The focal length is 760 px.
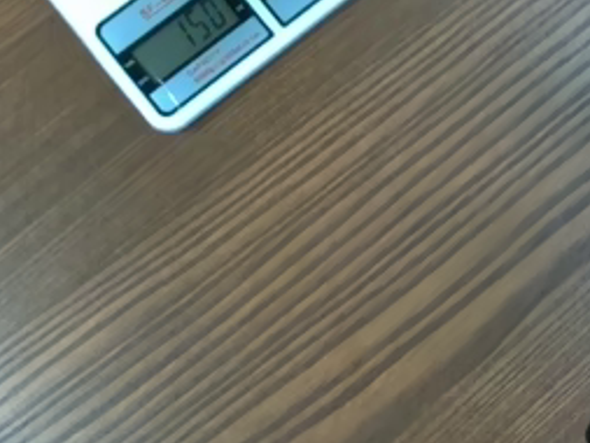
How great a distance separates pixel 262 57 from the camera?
361mm

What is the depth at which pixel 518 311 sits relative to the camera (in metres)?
0.375

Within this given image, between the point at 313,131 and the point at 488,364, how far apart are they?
0.140 m

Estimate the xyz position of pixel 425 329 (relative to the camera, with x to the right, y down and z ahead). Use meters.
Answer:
(0.062, 0.052, 0.369)

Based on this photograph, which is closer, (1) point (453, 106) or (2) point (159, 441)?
(2) point (159, 441)

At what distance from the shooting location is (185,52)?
356 mm

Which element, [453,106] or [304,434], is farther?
[453,106]

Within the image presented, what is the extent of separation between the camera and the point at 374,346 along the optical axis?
0.366 m

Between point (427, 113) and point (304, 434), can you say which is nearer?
point (304, 434)

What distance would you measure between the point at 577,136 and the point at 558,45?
48mm

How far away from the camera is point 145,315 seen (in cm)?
35.8

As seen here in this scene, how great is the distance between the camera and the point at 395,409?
364mm

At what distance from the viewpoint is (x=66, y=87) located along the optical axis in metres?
0.367

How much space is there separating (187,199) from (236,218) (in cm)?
2.5

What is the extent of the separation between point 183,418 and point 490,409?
145mm

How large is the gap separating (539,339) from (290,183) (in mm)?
142

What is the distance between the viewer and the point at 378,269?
371mm

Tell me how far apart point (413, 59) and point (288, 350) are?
0.520 ft

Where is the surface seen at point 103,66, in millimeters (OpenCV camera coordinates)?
(-91, -73, 350)

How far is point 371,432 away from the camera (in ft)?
1.186

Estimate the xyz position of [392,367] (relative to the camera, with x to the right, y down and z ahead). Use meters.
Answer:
(0.046, 0.069, 0.366)
